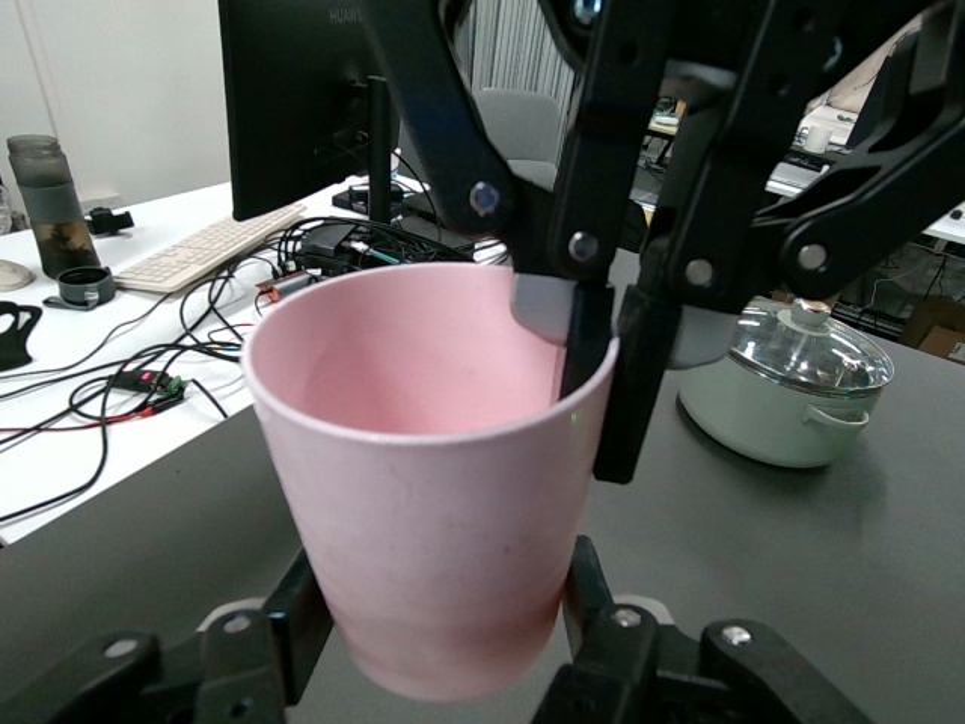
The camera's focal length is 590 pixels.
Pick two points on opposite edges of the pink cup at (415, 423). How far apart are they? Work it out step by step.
Physical size ~ 9.4 cm
Opposite edges: (363, 670), (449, 264)
Apparent size = sqrt((449 - 363)**2 + (670 - 264)**2) = 415 px
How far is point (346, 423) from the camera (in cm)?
14.2
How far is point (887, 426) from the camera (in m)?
0.884
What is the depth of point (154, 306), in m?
0.911
